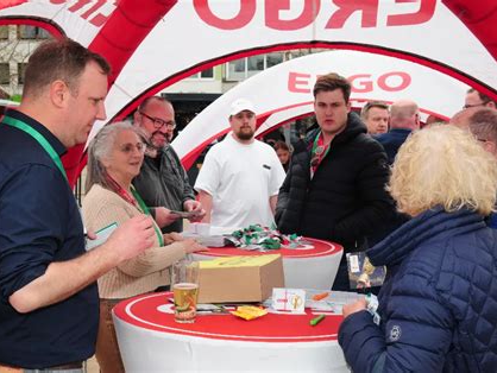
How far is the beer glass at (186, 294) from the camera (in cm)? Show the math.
Edges: (185, 259), (184, 322)
Real span ≈ 21.3 cm
Apparent span = √((185 - 184)² + (322 - 259)²) = 63 px
Focal length ≈ 680 px
Depth = focal length × real span / apparent span = 680 × 21.3 / 63 = 229.9 cm
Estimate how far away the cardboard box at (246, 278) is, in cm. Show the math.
Edges: (197, 281), (284, 277)
Real span ≈ 31.8 cm
Apparent span = √((284 - 197)² + (281 - 277)²) = 87 px
Depth = focal length × real span / apparent span = 680 × 31.8 / 87 = 248.6 cm
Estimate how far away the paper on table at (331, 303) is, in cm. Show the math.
Edges: (305, 292), (364, 295)
Real span ≈ 22.8 cm
Apparent span = √((364 - 305)² + (295 - 292)²) = 59 px
Depth = focal length × real span / apparent span = 680 × 22.8 / 59 = 262.8 cm
